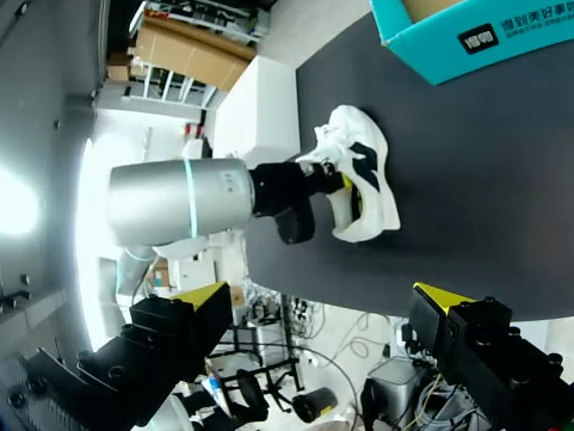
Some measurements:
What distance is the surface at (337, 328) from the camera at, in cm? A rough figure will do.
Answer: 163 cm
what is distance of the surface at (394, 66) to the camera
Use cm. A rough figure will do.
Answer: 42 cm
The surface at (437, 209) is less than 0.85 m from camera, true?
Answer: yes
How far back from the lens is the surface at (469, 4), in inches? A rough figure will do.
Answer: 6 in
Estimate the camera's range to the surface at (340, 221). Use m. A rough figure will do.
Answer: 0.46 m
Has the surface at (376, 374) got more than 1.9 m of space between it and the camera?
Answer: no
